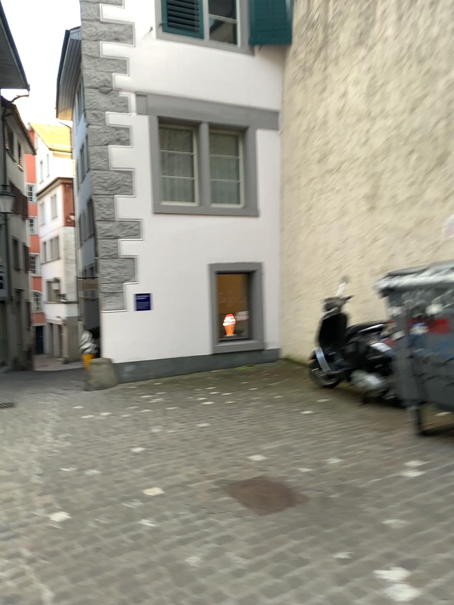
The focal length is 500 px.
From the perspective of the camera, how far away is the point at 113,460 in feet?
12.9

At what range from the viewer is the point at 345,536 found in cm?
242

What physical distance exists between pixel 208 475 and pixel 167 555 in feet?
3.32

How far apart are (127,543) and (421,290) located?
2651 mm

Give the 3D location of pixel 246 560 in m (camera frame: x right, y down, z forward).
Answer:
(0.09, 1.22, 2.31)

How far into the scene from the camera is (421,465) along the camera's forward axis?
126 inches

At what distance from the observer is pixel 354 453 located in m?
3.57

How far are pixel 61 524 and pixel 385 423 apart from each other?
2697 mm

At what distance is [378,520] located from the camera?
255 cm

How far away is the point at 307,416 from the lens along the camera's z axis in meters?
4.80

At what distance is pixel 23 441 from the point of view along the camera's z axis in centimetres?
477

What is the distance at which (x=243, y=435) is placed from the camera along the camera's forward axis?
4.33 m

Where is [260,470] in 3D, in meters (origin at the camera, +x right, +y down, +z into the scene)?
(0.23, 1.19, 3.43)

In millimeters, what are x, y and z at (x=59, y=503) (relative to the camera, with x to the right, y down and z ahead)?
(-1058, 1316, 3178)

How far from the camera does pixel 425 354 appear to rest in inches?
143
